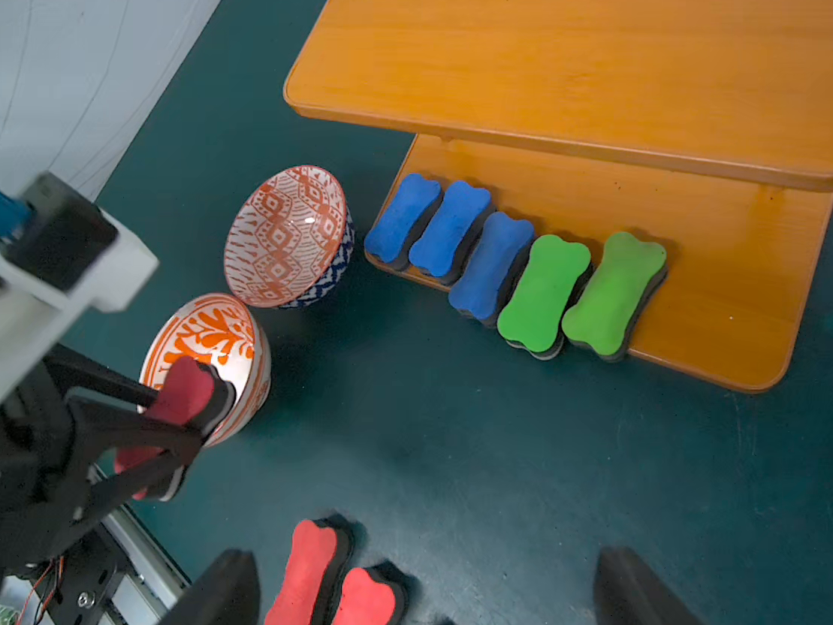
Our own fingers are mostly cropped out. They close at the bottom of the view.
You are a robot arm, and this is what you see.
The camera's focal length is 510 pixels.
**Question:** State the up/down offset of the red eraser at (369, 610) from the gripper's pointing line in the tool frame. Tell me briefly.
**Answer:** Go 20.4 centimetres down.

**Question:** Would lining up on the green eraser at (600, 321) mean heading right?
**Answer:** yes

**Question:** How far is the red eraser at (369, 610) in front of your fingers, counting only the gripper's forward direction? Tell me briefly.
**Answer:** 13.3 centimetres or so.

**Question:** how far sideways is the red eraser at (369, 610) from the tool tip
Tell me briefly.
**Answer:** Roughly 2.7 centimetres to the left.

**Question:** Report the distance the green eraser at (600, 321) lies ahead of the fingertips along the gripper's heading. Tell me briefly.
**Answer:** 20.4 centimetres forward.

